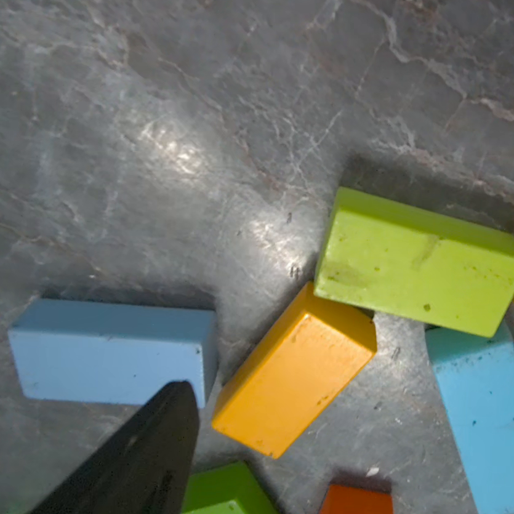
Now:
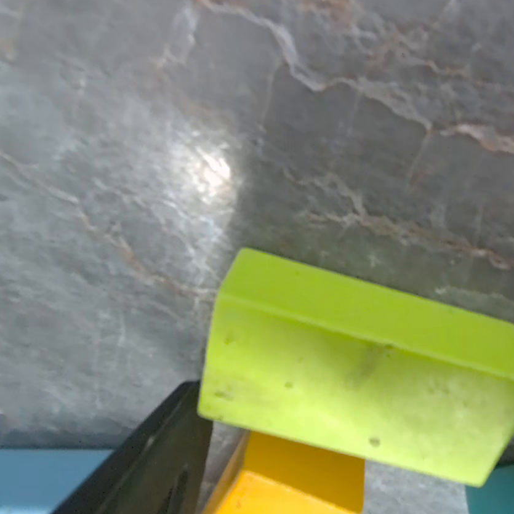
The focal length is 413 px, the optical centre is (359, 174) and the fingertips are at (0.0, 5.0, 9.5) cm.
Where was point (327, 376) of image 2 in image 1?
[401, 261]
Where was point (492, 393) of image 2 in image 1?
[502, 271]
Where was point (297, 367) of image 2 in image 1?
[383, 255]
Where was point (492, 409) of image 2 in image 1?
[502, 282]
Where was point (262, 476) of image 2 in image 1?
[318, 320]
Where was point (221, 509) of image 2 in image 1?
[279, 343]
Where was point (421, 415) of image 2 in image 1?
[458, 288]
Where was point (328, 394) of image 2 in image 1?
[400, 275]
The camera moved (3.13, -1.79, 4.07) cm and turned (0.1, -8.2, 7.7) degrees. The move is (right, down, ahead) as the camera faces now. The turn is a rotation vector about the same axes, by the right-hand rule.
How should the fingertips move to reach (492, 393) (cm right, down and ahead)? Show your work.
Match in image 1: (502, 271)
Lens distortion: small
With the camera's turn undone = (502, 271) rotated by (-0.1, 8.2, -7.7) degrees = (585, 253)
Shift in y = 253 − 393 = -140 px
Pixels from centre = 253 − 174 = 79 px
Depth = (focal length × move down − pixels from centre × move ahead) ÷ shift = (413 × (-1.79) − 79 × 4.07) ÷ (-140) = (-739.27 − 321.53) ÷ (-140) = -1060.8 ÷ (-140) = 7.6 cm
Right of the camera ≈ 2.4 cm
Down from the camera ≈ 3.8 cm
Offset = (right, down, depth) − fingertips = (2.4, 3.8, 7.6) − (0.0, 5.0, 9.5) = (2.4, -1.2, -1.9) cm
Between the fingers? no
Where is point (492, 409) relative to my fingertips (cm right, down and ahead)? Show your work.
Match in image 1: (502, 282)
Lens distortion: small
With the camera's turn undone = (502, 282) rotated by (-0.1, 8.2, -7.7) degrees = (587, 264)
Shift in y = 264 − 409 = -145 px
Pixels from centre = 264 − 174 = 90 px
Depth = (focal length × move down − pixels from centre × move ahead) ÷ shift = (413 × (-1.79) − 90 × 4.07) ÷ (-145) = (-739.27 − 366.3) ÷ (-145) = -1105.57 ÷ (-145) = 7.6 cm
Right of the camera ≈ 2.5 cm
Down from the camera ≈ 4.0 cm
Offset = (right, down, depth) − fingertips = (2.5, 4.0, 7.6) − (0.0, 5.0, 9.5) = (2.5, -1.0, -1.9) cm
Between the fingers? maybe
